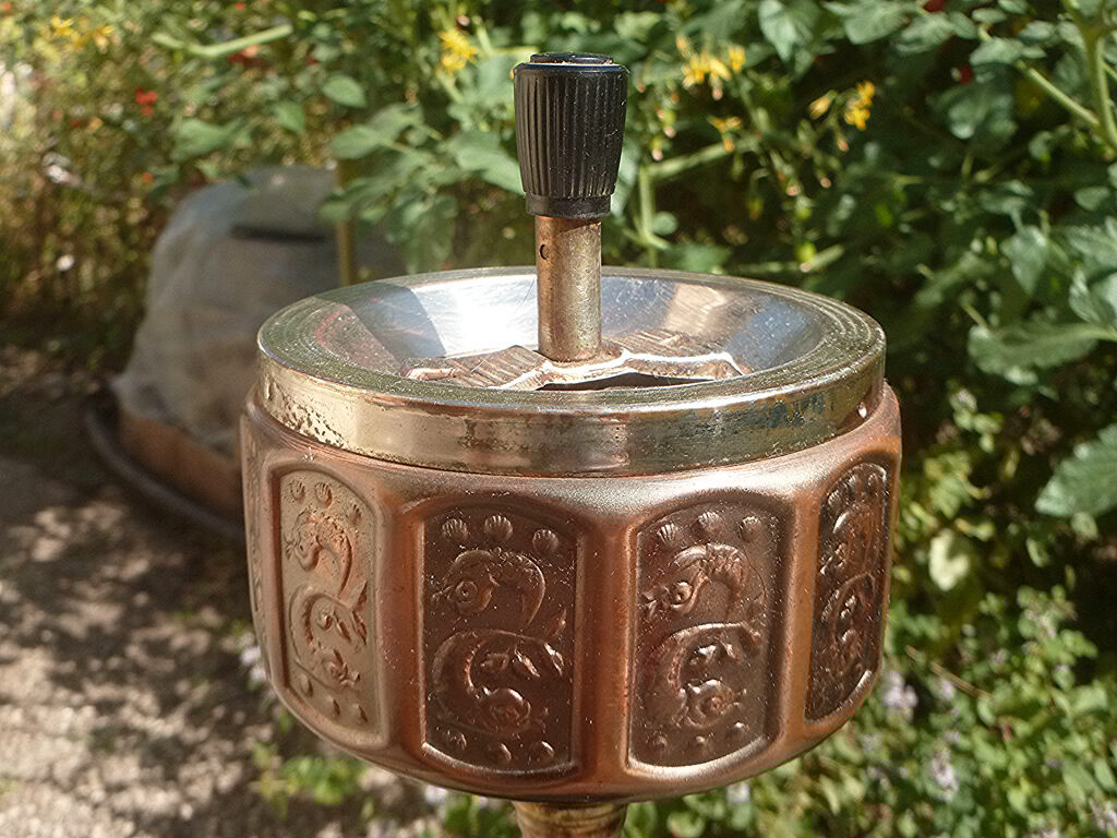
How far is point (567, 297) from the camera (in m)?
0.249
